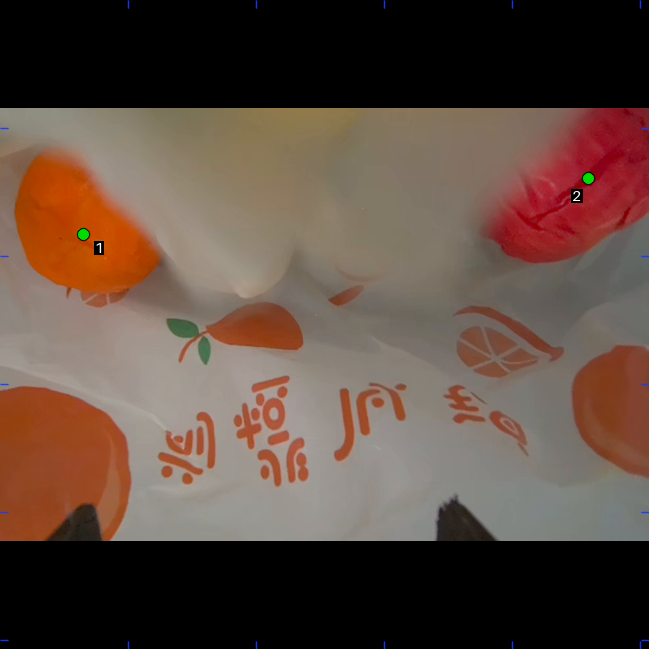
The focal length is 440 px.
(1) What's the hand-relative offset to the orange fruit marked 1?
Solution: left: 0.085 m, up: 0.009 m, forward: 0.133 m
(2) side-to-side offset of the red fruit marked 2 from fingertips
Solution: right: 0.127 m
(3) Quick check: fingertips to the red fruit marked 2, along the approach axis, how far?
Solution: 0.107 m
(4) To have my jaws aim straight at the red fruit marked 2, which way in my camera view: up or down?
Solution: up
